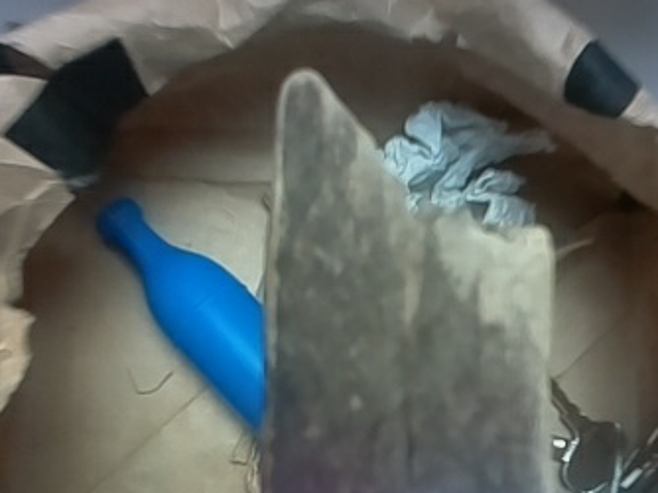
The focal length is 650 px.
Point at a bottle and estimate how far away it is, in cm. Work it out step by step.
Position in the image: (205, 312)
Endpoints: (166, 332), (230, 274)
Span in pixels = √((230 − 166)² + (332 − 274)²) = 86 px
Physical span ≈ 2.9 cm
Depth = focal length × physical span / span in pixels = 650 × 2.9 / 86 = 21.9 cm
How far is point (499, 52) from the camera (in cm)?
19.6
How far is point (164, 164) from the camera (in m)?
0.245
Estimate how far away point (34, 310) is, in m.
0.231
